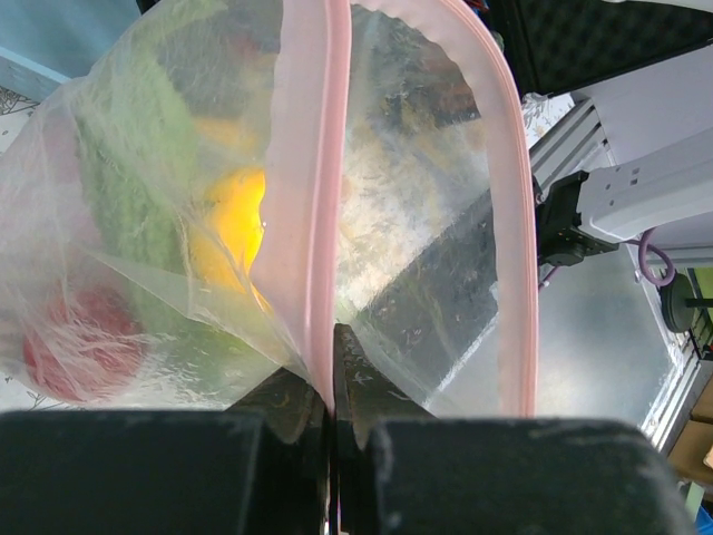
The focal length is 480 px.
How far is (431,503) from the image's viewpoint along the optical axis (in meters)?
0.030

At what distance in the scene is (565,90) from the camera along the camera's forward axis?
61.0cm

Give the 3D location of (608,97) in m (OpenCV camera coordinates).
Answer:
(0.391, -0.264, 0.755)

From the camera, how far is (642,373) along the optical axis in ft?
2.728

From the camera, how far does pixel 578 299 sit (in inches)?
28.69

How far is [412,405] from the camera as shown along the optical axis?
3.34 inches

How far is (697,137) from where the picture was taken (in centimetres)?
38.0

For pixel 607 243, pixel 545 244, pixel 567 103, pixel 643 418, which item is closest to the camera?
pixel 607 243

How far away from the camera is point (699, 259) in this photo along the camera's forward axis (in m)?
0.790

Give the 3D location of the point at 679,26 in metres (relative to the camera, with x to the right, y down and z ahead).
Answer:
(0.358, -0.268, 0.543)

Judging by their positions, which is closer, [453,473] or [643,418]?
[453,473]

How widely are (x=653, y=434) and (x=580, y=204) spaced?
0.587 metres

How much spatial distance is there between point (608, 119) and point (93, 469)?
890 millimetres

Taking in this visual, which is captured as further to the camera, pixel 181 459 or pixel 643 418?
pixel 643 418

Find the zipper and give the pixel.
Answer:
(308,167)

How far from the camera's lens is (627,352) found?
2.651 ft

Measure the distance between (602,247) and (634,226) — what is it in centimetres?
5.3

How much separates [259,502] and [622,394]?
2.937 feet
